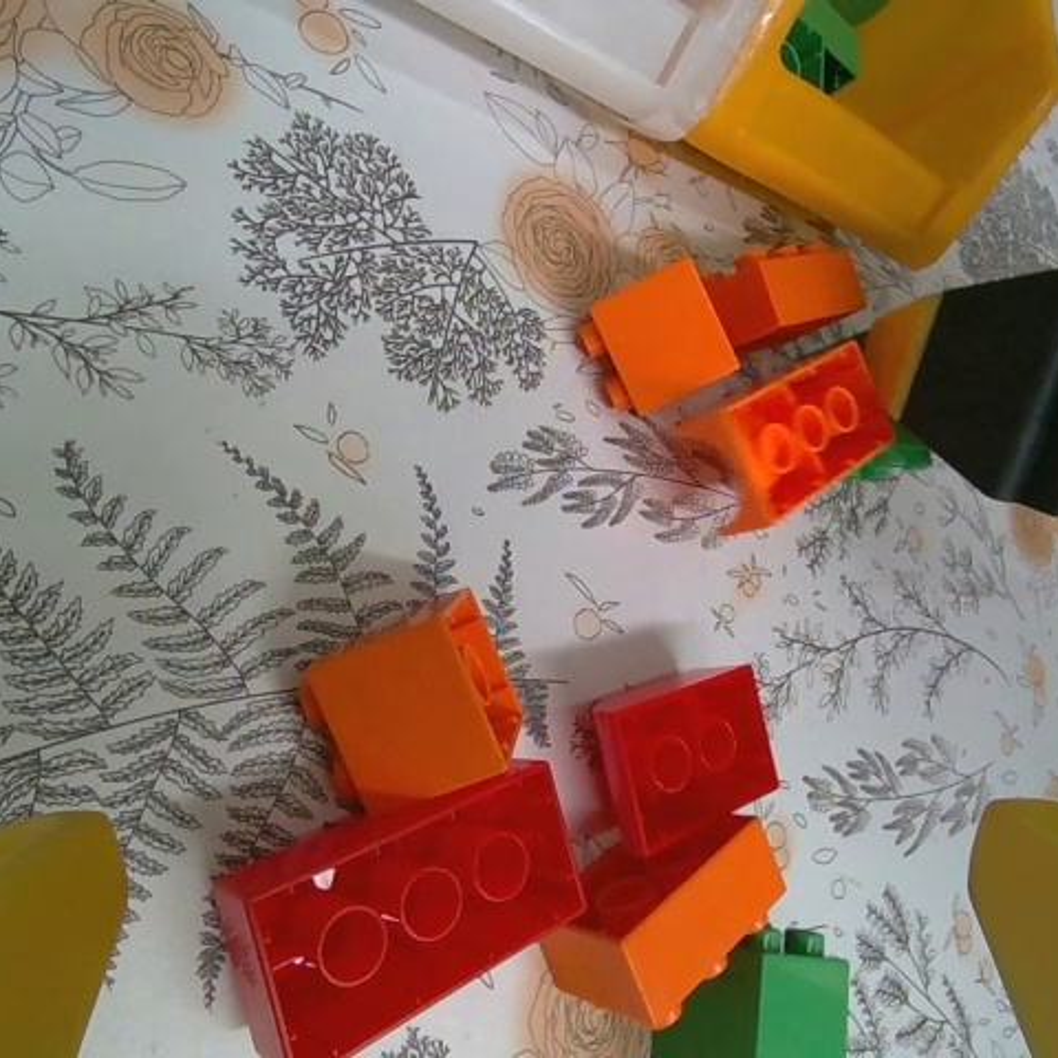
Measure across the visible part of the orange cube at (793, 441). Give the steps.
Actual size ≈ 3.1 cm
Edge pixels: (766, 387), (819, 493)
Apparent size = √((819 - 766)² + (493 - 387)²) = 119 px
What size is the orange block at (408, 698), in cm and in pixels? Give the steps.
Actual size ≈ 3.2 cm
Edge pixels: (381, 634), (448, 792)
Apparent size = √((448 - 381)² + (792 - 634)²) = 172 px
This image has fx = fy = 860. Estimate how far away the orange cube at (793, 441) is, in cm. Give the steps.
Distance = focal length · actual size / apparent size = 860 · 3.1 / 119 = 22.4 cm
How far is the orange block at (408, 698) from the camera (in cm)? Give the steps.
Distance = focal length · actual size / apparent size = 860 · 3.2 / 172 = 16.0 cm
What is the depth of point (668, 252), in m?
0.263
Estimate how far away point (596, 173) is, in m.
0.249
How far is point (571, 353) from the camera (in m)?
0.231
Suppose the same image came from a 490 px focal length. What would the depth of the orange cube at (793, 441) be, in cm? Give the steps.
Distance = focal length · actual size / apparent size = 490 · 3.1 / 119 = 12.8 cm
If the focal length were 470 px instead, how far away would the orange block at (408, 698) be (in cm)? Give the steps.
Distance = focal length · actual size / apparent size = 470 · 3.2 / 172 = 8.7 cm
